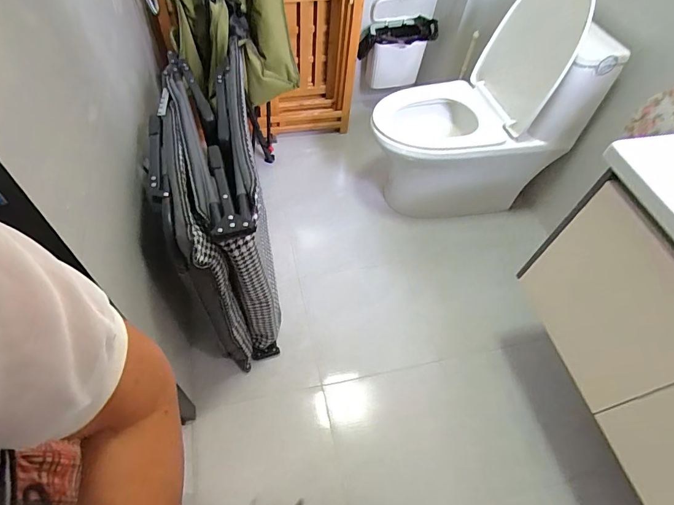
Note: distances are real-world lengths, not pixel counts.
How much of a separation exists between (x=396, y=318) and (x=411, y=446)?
0.417 m

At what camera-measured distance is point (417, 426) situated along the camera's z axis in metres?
1.246

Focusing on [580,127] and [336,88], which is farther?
[336,88]

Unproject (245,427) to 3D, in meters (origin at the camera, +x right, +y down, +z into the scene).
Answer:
(-0.285, 0.544, 1.244)

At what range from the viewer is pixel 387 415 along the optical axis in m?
1.261

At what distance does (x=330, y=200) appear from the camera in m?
1.909

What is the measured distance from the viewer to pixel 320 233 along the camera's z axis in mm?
1834

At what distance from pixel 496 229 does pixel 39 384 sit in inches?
62.97

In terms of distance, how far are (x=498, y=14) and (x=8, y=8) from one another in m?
1.672

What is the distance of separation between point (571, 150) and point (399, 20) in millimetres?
1075

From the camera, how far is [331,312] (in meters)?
1.510

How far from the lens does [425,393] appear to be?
4.274 ft

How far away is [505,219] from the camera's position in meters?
1.672

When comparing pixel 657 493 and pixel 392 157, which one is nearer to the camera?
pixel 657 493

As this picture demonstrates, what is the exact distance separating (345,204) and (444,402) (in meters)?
0.950

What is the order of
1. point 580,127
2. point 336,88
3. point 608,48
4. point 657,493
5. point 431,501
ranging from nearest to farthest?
point 657,493 < point 431,501 < point 608,48 < point 580,127 < point 336,88

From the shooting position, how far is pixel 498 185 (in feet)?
5.401

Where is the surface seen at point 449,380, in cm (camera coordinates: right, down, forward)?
(36.1, 41.5, 133.3)

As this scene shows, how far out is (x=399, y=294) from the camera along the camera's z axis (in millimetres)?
1499

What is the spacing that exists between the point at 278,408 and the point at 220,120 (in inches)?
34.49

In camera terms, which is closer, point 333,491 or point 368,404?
point 333,491

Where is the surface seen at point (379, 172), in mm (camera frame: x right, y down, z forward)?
(178, -339, 1715)

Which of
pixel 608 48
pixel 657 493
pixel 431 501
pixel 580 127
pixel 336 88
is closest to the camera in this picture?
pixel 657 493
